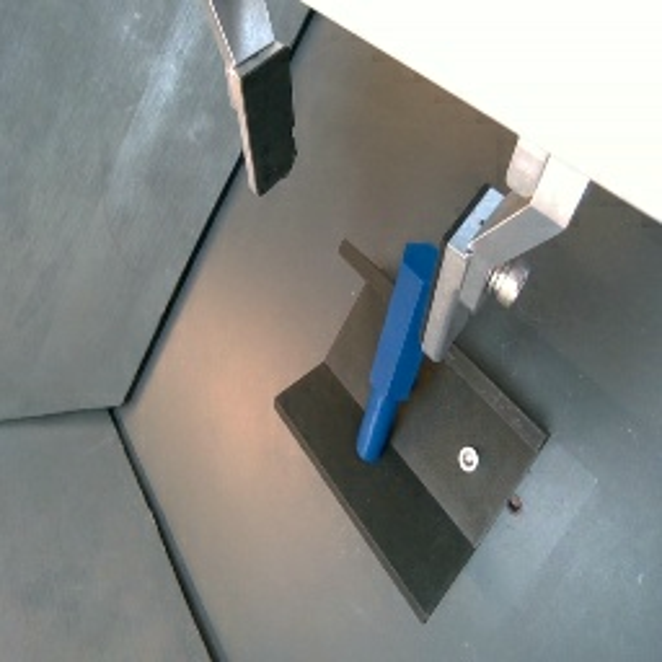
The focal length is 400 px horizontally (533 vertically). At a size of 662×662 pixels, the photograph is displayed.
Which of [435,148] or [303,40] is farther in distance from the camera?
[303,40]

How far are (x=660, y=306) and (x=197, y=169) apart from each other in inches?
12.11

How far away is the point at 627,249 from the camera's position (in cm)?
19.3

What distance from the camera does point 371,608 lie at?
9.26 inches

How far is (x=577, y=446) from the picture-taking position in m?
0.19

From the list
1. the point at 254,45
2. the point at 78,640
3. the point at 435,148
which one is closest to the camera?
the point at 254,45

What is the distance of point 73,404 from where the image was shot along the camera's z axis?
1.192 ft

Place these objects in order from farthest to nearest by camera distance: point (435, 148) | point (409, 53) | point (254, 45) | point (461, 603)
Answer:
point (435, 148)
point (461, 603)
point (254, 45)
point (409, 53)

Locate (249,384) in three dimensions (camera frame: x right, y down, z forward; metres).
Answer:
(-0.056, 0.030, 0.303)

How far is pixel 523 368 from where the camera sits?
0.689 feet

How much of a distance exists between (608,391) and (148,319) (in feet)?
1.09

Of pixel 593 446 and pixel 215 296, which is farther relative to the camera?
pixel 215 296

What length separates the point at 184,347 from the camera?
0.34 m

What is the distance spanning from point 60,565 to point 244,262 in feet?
0.74

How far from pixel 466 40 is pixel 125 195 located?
324mm

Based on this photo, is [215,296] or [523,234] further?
[215,296]

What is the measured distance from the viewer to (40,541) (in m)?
0.32

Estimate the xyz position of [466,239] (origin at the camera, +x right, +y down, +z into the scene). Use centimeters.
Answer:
(3.6, -1.7, 10.3)

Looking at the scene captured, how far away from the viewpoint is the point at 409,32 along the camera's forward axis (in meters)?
0.07

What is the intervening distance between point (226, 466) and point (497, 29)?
0.29 meters

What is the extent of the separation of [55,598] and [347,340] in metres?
0.26

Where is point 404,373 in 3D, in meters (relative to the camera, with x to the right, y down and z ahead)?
(0.037, 0.015, 0.183)

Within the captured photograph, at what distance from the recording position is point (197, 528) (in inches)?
12.29
